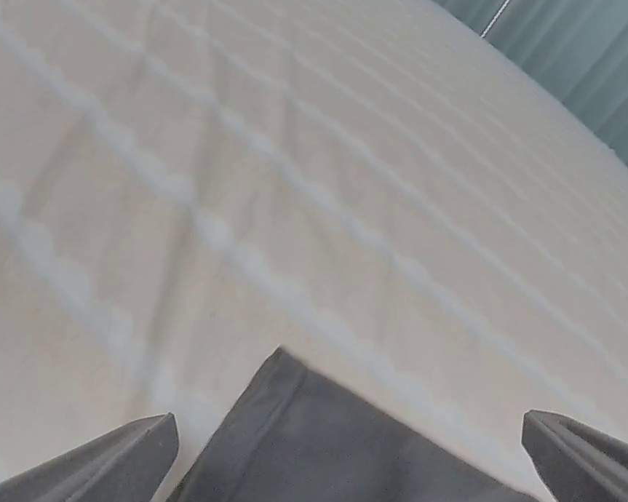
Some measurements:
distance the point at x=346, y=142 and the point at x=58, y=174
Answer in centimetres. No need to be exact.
21 centimetres
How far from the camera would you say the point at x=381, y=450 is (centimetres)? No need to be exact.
16 centimetres
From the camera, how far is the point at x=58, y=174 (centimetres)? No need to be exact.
18 centimetres
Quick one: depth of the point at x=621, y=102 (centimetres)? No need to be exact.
109 centimetres
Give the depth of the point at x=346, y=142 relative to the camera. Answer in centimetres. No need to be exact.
30 centimetres
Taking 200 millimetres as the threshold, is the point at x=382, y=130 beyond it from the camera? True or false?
true
